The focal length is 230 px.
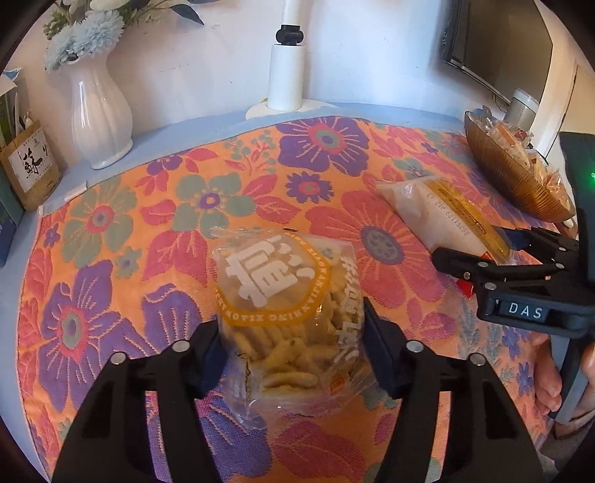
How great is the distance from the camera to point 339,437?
84 millimetres

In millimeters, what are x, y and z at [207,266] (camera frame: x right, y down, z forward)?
(-58, 15, 139)

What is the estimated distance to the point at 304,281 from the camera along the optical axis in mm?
89

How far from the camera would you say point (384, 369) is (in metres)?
0.071

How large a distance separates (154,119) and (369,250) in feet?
1.177

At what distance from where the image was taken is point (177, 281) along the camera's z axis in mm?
130

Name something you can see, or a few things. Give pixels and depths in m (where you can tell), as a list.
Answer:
- toast packet (439,215): 0.150 m
- white lamp post (284,74): 0.245 m
- ribbed brown bowl (505,178)
- wooden calendar block (29,167)

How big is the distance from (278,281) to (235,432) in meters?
0.082

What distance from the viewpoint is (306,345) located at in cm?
8.2

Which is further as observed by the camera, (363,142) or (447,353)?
(363,142)

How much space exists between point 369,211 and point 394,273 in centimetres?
5.9

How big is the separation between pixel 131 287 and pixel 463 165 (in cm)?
42.1

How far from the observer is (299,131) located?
0.227 meters

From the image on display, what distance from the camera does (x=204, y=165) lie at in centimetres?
19.9

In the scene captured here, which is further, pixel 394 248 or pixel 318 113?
pixel 318 113

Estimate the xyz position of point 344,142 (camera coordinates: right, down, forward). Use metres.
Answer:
(0.049, -0.110, 0.232)

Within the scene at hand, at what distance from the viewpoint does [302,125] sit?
0.231 meters

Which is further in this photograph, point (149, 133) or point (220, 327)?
point (149, 133)
